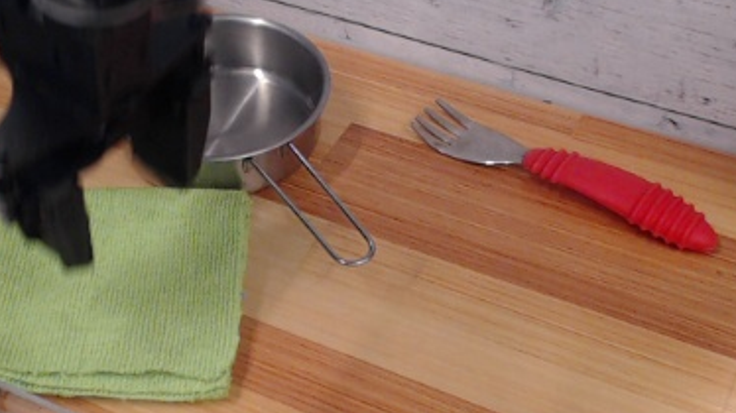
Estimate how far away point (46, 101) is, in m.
0.388
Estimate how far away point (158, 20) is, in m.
0.417
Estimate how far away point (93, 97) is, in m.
0.376
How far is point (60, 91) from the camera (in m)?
0.385
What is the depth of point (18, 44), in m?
0.383
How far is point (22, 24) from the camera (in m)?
0.374
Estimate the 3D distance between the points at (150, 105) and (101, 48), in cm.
5.7
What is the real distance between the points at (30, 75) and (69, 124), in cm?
2.4
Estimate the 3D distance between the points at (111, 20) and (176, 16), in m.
0.072
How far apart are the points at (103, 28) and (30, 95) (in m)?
0.051
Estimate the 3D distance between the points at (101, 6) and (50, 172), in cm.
6.7
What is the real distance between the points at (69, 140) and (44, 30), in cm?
3.5
